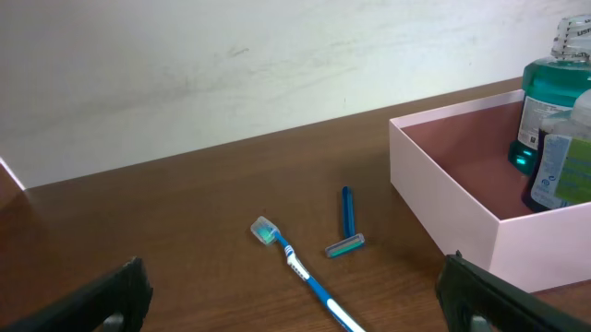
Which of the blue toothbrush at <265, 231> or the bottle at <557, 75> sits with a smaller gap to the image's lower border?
the blue toothbrush
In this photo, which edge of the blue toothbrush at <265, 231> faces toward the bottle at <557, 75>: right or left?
right
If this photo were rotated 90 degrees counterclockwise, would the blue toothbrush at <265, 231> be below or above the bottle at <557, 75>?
below
